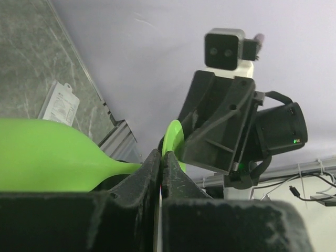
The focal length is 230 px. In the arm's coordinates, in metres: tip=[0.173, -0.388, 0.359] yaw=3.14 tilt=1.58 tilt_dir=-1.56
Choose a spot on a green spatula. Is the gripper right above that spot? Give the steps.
Green spatula: pixel (19, 152)
Going straight down, the gripper lands at: (99, 170)
Gap right in the image ≈ -0.039 m
Gap up in the image ≈ 0.004 m
Image right, in the arm's axes = (cos(yaw), sin(yaw)) = (cos(3.14), sin(3.14)) = (-1.000, 0.002)
Image up, in the arm's axes = (-sin(yaw), cos(yaw)) = (-0.002, -1.000)
Move = gap right * image right + gap up * image up = -0.039 * (-1.000, 0.002) + 0.004 * (-0.002, -1.000) = (0.039, -0.004) m
Target = tip + move = (0.173, -0.388) + (0.039, -0.004) = (0.212, -0.392) m
Length of the move = sqrt(0.039^2 + (-0.004)^2) = 0.039 m
Lined up (within 0.02 m)? 0.039 >= 0.02, so no
